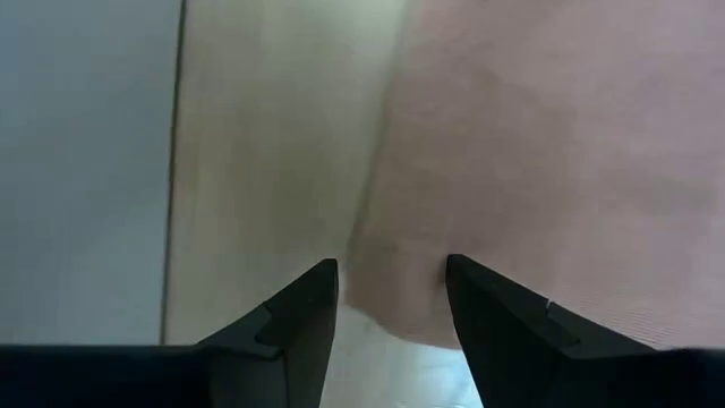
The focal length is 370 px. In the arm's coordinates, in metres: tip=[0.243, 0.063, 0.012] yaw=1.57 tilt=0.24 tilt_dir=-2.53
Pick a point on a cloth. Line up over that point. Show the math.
Cloth: at (547, 171)
Where the gripper would land: (402, 254)
Gap right in the picture ≈ 0.046 m
Gap up in the picture ≈ 0.029 m
Picture right, in the arm's axes = (cos(yaw), sin(yaw)) = (cos(1.57), sin(1.57)) = (0.001, 1.000)
Picture up, in the arm's axes = (-sin(yaw), cos(yaw)) = (-1.000, 0.001)
Move = gap right × picture right + gap up × picture up = 0.046 × (0.001, 1.000) + 0.029 × (-1.000, 0.001) = (-0.029, 0.046) m
New position = tip + move = (0.243, 0.063) + (-0.029, 0.046) = (0.214, 0.109) m
Distance to move = √((-0.029)² + 0.046²) = 0.054 m
Already lined up (within 0.02 m)? 0.054 ≥ 0.02, so no
